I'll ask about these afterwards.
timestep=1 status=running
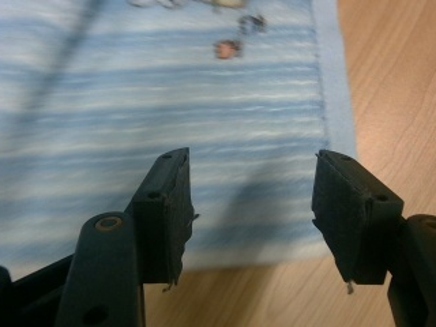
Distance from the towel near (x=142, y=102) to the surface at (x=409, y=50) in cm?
13.3
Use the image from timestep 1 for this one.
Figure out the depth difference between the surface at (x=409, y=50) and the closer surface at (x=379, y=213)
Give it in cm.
7.3
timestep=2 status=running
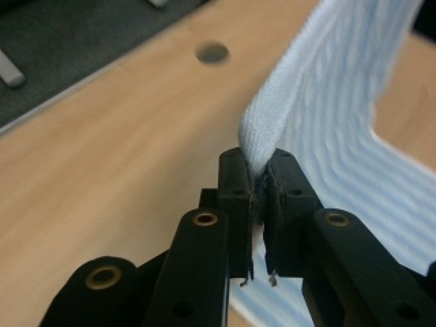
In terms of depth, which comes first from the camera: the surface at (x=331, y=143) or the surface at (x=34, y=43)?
surface at (x=331, y=143)
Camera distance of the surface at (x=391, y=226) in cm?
30.9
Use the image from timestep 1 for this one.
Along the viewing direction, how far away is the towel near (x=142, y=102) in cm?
13.7
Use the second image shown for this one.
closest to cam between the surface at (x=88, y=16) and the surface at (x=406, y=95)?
surface at (x=406, y=95)
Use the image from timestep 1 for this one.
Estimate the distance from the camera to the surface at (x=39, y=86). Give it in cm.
13.8
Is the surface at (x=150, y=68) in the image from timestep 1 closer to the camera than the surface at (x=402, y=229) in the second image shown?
Yes.
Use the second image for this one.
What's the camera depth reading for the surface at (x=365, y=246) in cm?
6.3
